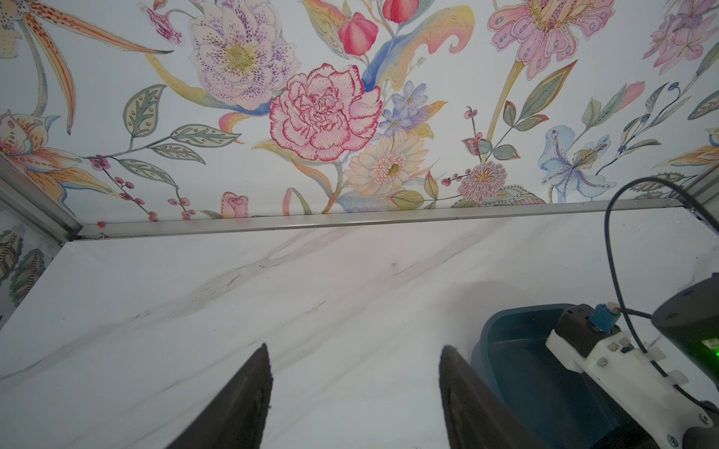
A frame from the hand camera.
How far from the camera would you say pixel <347, 85> is?
a. 33 centimetres
b. 105 centimetres
c. 59 centimetres
Answer:
a
Compute the depth of pixel <415, 130> in camera coordinates.
a. 39 centimetres
b. 19 centimetres
Answer:
a
From where the camera stands, is pixel <542, 322> or pixel <425, 282> closer?
a. pixel <425, 282>
b. pixel <542, 322>
Answer:
b
